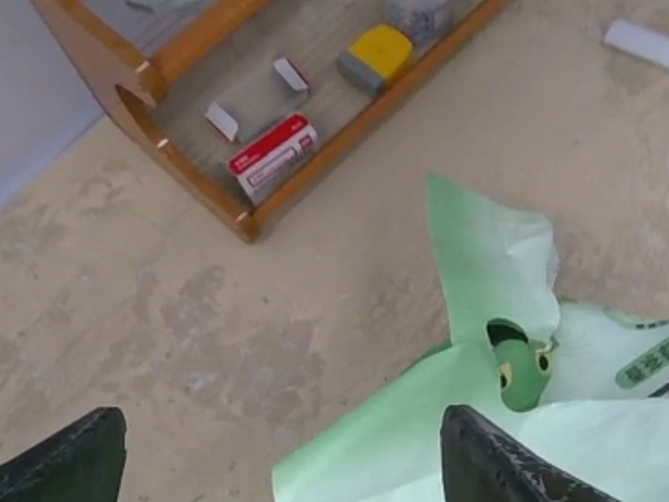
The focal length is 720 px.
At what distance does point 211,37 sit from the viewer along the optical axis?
17.20 inches

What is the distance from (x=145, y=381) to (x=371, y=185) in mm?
226

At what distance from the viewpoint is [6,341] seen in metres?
0.55

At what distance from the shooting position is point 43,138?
602 mm

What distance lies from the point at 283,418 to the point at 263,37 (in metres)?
0.33

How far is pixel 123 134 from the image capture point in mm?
611

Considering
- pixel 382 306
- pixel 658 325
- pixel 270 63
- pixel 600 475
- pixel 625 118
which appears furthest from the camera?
pixel 270 63

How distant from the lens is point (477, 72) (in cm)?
58.8

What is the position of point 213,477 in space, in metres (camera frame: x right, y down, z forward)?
(-0.084, 0.157, 0.483)

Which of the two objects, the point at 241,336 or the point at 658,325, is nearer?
the point at 658,325

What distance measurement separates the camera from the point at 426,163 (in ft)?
1.84

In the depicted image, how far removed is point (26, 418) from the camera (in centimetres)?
51.9

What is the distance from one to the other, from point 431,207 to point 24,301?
1.107 feet

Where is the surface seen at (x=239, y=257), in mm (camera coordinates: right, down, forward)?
(-73, 5, 549)

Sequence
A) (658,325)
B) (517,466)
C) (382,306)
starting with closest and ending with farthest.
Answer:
(517,466) < (658,325) < (382,306)

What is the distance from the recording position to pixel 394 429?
0.29m

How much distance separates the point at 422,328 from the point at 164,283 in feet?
0.66

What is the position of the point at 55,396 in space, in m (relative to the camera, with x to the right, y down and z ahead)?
(-0.209, 0.109, 0.522)

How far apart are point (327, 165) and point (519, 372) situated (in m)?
0.25

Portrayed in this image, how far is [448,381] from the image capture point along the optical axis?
11.65 inches

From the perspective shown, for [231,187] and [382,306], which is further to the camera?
[231,187]

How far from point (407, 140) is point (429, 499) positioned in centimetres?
33.8

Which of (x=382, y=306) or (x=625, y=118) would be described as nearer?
(x=382, y=306)
